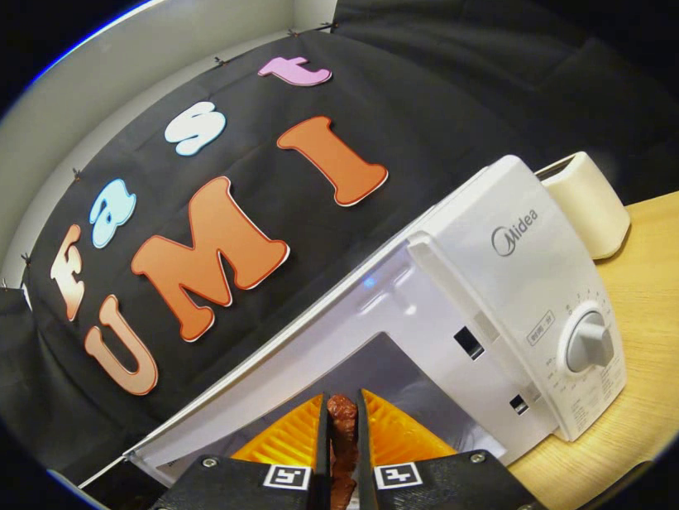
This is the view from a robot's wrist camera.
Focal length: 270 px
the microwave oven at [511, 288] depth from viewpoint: 95 mm
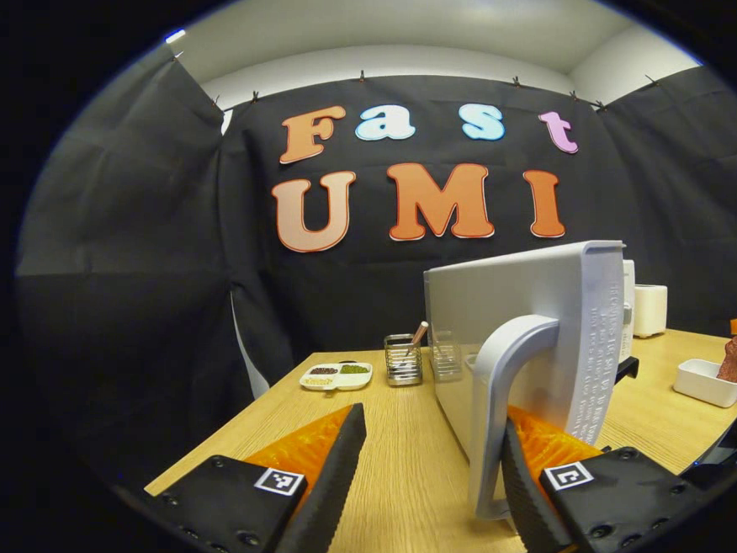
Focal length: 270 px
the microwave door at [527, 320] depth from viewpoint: 108 mm
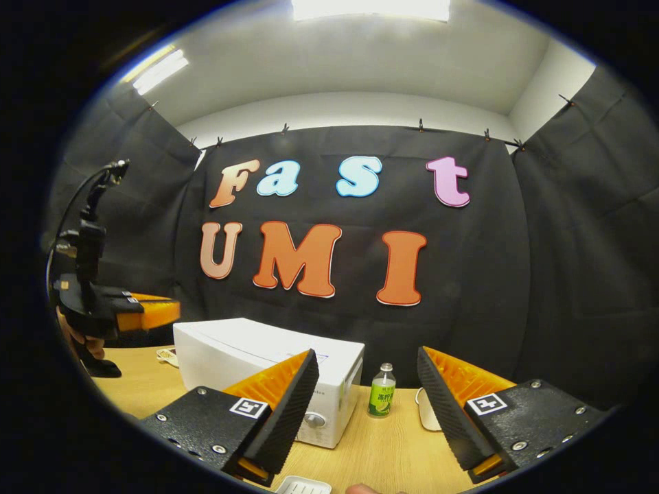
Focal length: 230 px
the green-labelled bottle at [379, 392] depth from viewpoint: 410 mm
